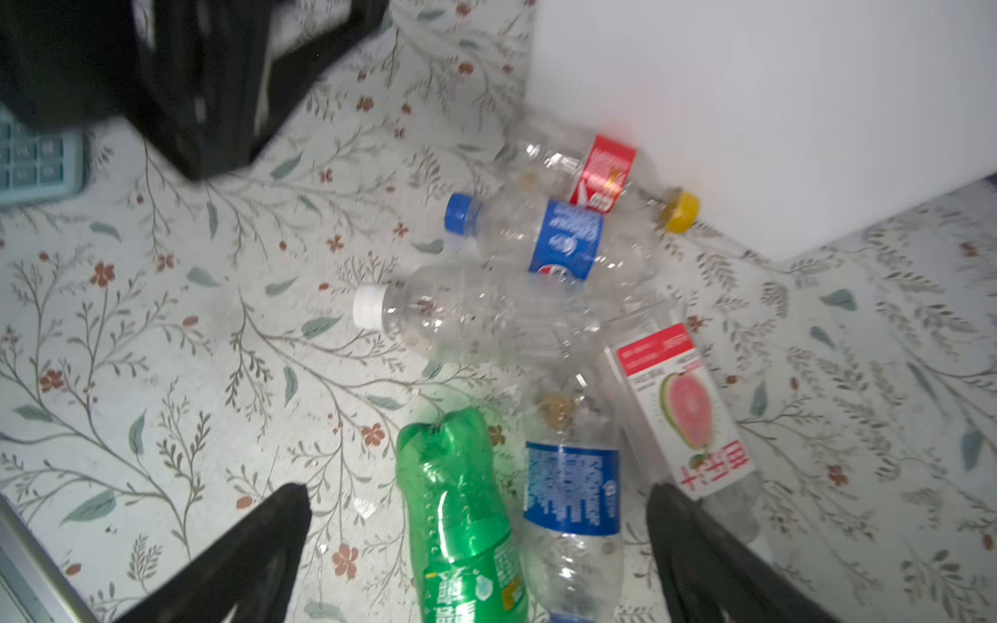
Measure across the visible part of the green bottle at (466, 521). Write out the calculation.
Actual size ≈ 5.5 cm
Edges: (409, 533), (506, 513)
Size in the image = sqrt((506 - 409)^2 + (533 - 513)^2) = 99 px
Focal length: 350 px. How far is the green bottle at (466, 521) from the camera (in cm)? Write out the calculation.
Depth = focal length * actual size / size in the image = 350 * 5.5 / 99 = 19.4 cm
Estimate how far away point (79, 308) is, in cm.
26.7
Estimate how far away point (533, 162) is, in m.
0.27
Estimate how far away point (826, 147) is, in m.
0.21
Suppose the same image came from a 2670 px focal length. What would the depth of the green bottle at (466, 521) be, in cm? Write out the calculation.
Depth = focal length * actual size / size in the image = 2670 * 5.5 / 99 = 148.3 cm
